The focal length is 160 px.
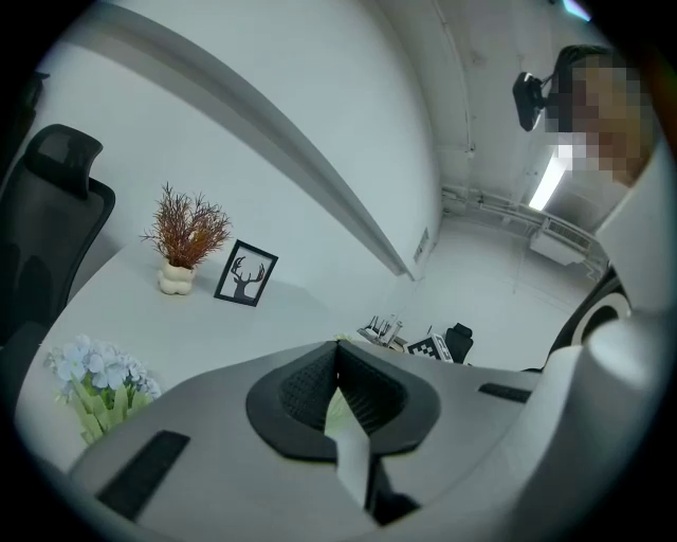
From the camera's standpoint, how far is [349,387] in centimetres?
8.9

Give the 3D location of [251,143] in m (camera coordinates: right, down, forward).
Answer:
(-0.399, -0.578, 0.585)

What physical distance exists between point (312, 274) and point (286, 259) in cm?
26.5

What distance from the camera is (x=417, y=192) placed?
162.6cm

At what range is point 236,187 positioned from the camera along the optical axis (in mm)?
627

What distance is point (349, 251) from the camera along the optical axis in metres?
1.389

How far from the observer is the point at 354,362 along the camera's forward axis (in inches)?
3.37

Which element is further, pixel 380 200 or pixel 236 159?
pixel 380 200

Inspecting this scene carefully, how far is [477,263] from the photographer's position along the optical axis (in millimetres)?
2324

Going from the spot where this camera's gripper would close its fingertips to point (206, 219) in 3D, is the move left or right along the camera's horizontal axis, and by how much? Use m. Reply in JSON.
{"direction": "left", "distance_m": 0.375}

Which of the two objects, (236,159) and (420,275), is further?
(420,275)

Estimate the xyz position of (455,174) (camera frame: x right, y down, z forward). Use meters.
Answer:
(1.792, -1.391, 1.871)

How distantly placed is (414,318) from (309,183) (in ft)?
9.204

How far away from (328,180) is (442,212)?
2.952 meters

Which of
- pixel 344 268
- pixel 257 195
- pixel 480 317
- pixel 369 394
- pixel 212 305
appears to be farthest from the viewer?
pixel 480 317

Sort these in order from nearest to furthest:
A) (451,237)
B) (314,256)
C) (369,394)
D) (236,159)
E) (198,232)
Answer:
(369,394), (198,232), (236,159), (314,256), (451,237)

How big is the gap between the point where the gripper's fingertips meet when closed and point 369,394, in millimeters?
43

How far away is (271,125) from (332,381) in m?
0.954

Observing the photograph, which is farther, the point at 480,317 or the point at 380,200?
the point at 480,317

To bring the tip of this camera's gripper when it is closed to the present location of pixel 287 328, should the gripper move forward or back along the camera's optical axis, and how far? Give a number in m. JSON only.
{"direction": "forward", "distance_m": 0.410}

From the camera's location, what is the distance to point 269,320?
1.667 feet

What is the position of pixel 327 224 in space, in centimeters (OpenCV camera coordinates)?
(-6.3, -29.4, 110.7)

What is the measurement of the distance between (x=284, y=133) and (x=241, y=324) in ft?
2.808

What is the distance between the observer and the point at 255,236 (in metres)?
0.777

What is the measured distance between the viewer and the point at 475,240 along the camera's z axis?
2.427 meters

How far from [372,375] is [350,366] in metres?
0.021

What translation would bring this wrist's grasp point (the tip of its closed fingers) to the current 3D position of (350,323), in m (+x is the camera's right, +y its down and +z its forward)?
(0.170, 0.655, 1.795)
